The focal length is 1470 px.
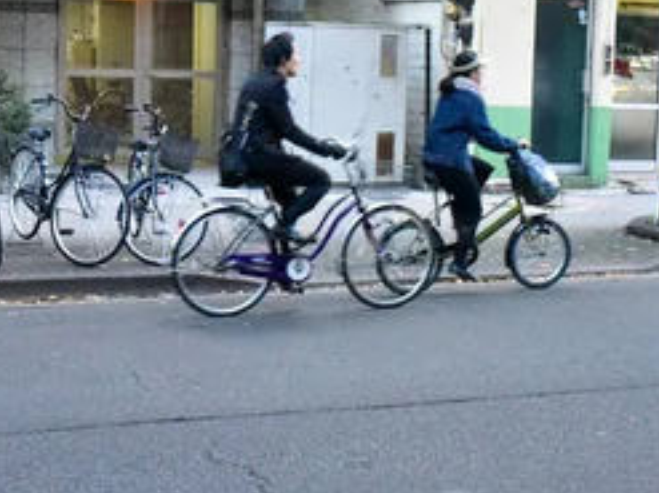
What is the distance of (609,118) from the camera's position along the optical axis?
59.0ft

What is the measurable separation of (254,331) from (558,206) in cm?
679

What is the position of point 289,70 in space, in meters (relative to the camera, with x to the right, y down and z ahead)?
(-0.27, -1.20, 9.99)

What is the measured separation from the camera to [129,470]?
622cm

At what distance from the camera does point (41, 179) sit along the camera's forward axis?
12.0 meters

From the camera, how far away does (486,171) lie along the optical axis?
36.1 feet

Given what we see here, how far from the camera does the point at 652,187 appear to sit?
1795 cm

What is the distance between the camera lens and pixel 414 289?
10474mm

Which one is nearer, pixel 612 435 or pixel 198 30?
pixel 612 435

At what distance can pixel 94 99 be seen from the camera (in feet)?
61.6

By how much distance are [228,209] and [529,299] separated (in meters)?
2.45

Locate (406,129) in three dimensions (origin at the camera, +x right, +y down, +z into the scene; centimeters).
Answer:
(94, -142, 1773)

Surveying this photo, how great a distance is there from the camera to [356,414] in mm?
7238

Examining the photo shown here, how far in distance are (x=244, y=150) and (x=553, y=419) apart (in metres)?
3.55

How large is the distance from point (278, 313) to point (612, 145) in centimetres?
948

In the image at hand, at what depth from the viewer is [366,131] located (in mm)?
17302

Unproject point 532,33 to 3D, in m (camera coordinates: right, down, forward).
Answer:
(2.40, -2.53, 17.25)

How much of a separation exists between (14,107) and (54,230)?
512cm

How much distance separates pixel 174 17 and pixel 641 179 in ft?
21.0

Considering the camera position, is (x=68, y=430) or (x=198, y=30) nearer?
(x=68, y=430)

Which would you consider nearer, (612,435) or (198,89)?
(612,435)
